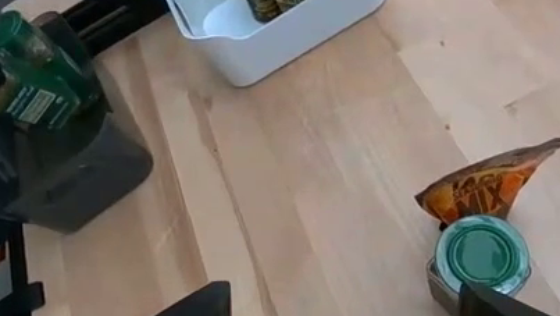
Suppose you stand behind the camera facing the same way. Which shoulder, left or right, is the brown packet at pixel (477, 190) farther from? Left
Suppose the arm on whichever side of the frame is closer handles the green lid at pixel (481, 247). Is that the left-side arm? No
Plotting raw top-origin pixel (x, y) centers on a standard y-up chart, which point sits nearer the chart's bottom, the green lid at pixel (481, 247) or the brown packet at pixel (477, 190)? The brown packet
